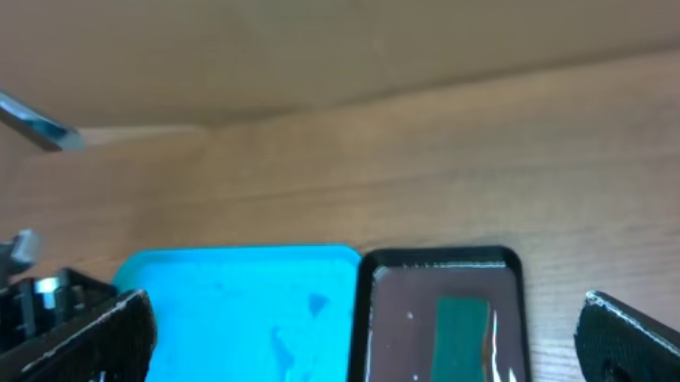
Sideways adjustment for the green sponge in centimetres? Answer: Right by 10.5 centimeters
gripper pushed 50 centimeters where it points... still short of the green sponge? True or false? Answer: False
